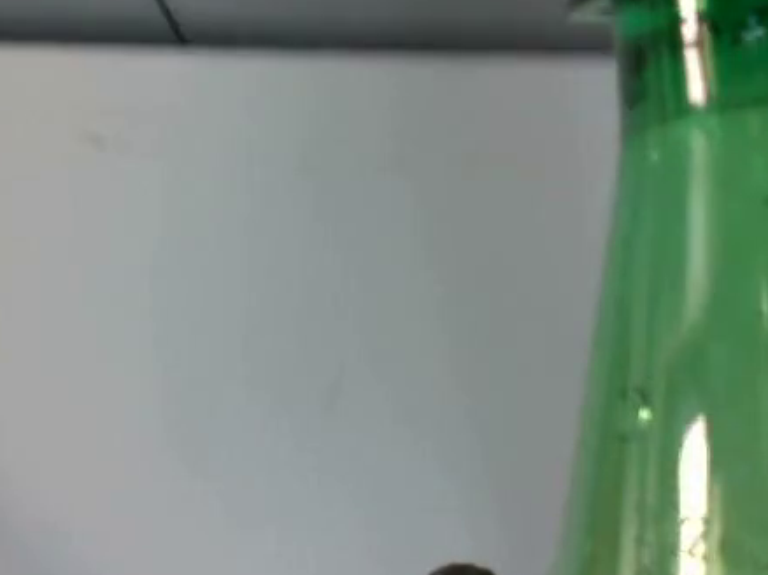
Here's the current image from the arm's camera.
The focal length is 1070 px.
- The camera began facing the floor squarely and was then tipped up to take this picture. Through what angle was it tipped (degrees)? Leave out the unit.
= 16
